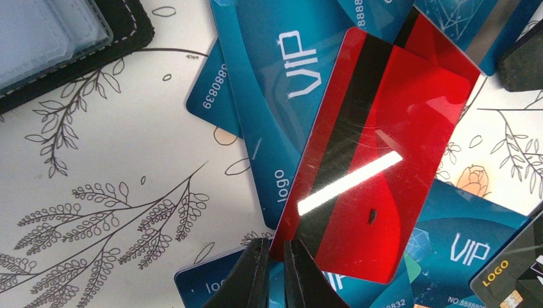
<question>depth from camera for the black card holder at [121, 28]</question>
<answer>Around 80 mm.</answer>
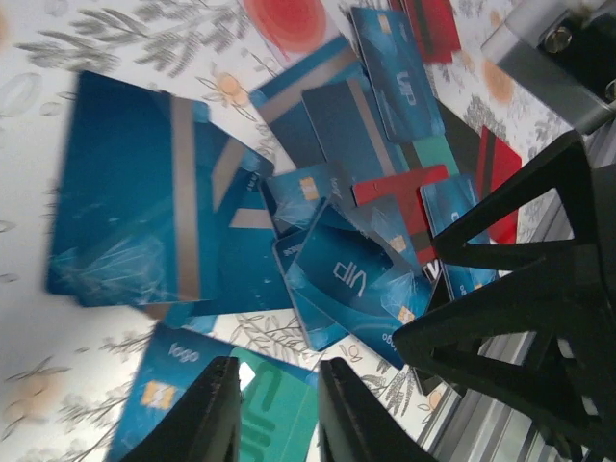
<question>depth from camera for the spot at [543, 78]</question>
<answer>Around 118 mm.</answer>
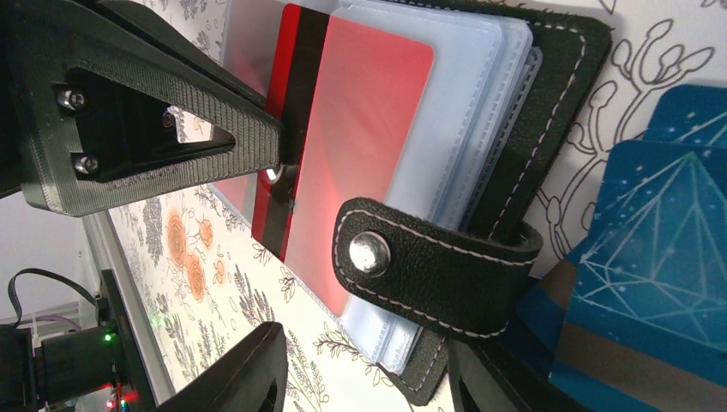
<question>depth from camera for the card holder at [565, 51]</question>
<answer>Around 71 mm.</answer>
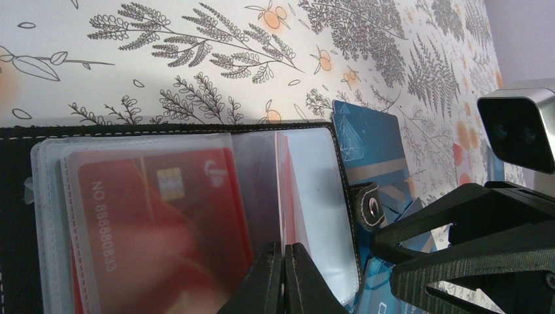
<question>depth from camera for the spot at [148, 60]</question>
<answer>Around 115 mm.</answer>
